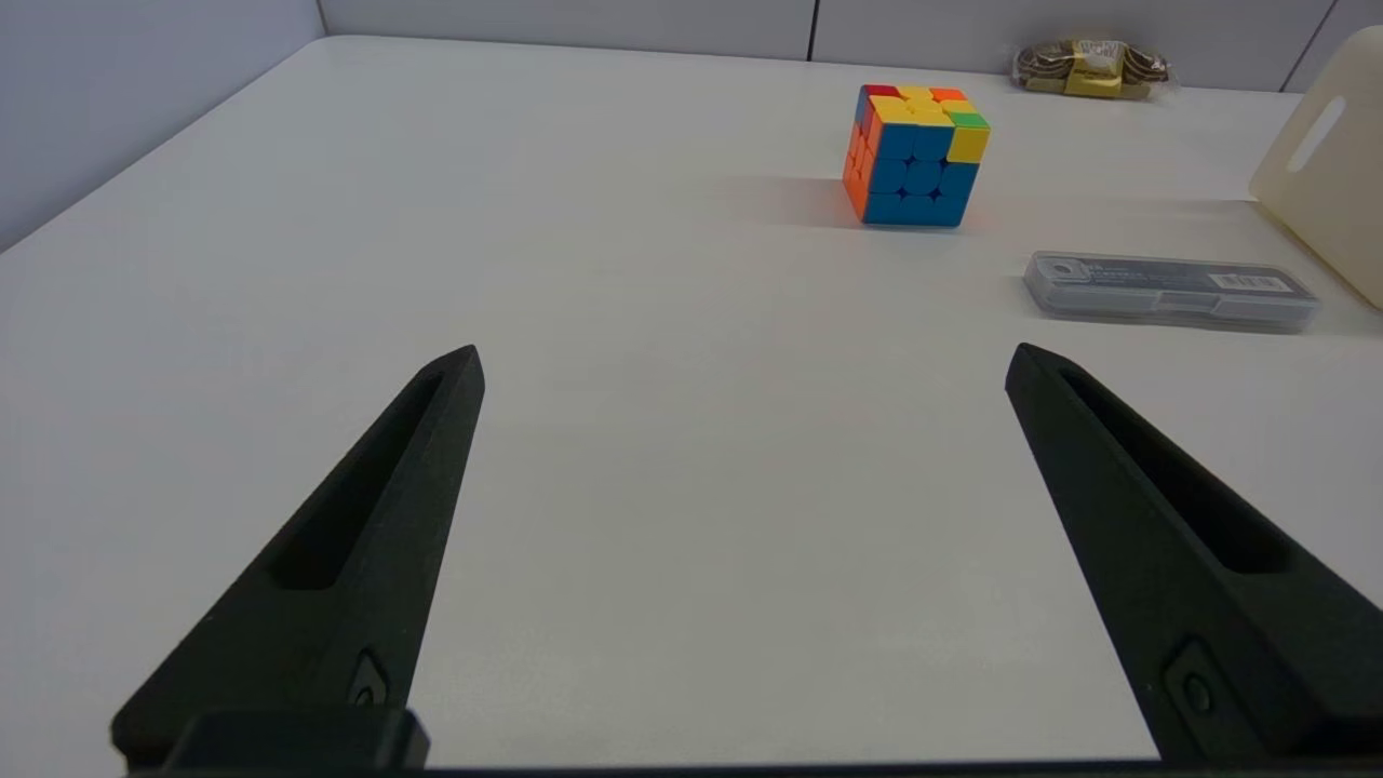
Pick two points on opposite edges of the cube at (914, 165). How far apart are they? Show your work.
Actual size ≈ 7.3 cm
Edges: (908, 224), (923, 86)
Apparent size = √((923 - 908)² + (224 - 86)²) = 139 px
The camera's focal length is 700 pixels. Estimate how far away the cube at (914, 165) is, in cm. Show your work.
Depth = focal length · actual size / apparent size = 700 · 7.3 / 139 = 36.8 cm
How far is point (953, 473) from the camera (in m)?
0.244
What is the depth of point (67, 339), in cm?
27.2
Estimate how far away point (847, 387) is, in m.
0.276
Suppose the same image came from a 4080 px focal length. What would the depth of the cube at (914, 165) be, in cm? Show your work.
Depth = focal length · actual size / apparent size = 4080 · 7.3 / 139 = 214.3 cm
